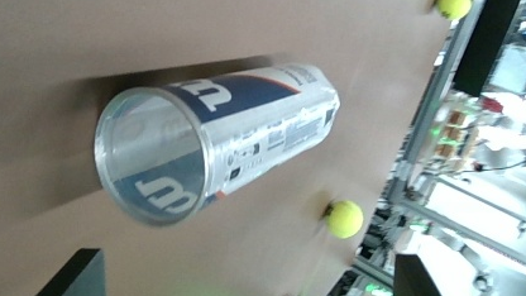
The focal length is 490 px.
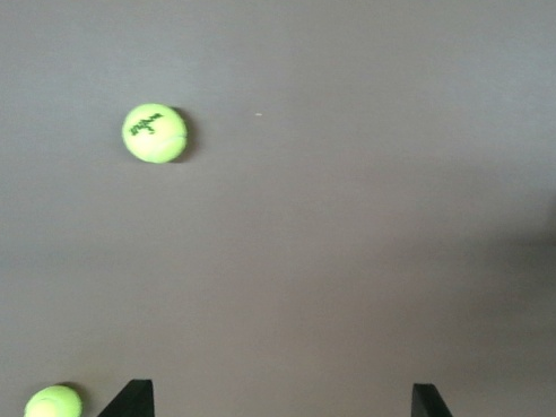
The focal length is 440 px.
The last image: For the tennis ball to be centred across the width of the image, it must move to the right.
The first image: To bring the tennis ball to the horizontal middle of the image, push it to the left.
